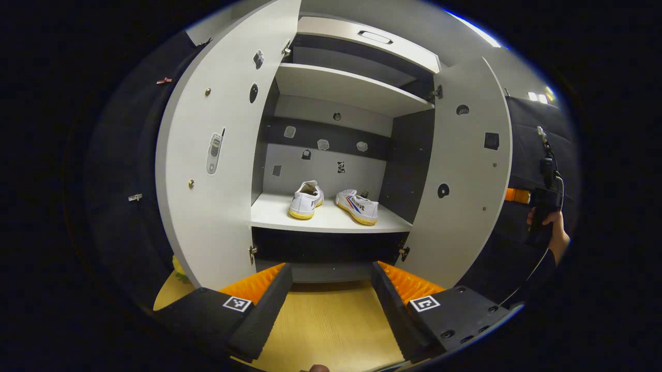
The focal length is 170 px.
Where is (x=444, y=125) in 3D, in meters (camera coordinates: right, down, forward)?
(0.316, -0.200, 0.352)

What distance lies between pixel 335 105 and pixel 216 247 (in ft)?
2.11

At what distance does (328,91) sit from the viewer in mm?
476

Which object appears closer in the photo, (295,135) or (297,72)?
(297,72)

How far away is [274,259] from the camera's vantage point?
0.47 meters

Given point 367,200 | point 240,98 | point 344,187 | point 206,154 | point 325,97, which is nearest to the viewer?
point 206,154

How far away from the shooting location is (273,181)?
2.002 ft

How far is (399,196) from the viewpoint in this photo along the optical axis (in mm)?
560

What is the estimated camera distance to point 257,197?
0.51 metres

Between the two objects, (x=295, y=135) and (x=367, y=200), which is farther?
(x=295, y=135)

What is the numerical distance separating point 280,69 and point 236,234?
46.7 centimetres

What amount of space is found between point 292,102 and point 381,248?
737 millimetres

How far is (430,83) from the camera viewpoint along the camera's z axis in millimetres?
380

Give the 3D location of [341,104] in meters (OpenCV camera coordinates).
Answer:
(0.040, -0.381, 0.581)

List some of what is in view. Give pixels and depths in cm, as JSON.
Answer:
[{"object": "shoe cabinet", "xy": [341, 98], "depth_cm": 52.5}]

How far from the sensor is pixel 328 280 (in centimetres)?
41.9

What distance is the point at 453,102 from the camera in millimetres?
300

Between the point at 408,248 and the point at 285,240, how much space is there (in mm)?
448
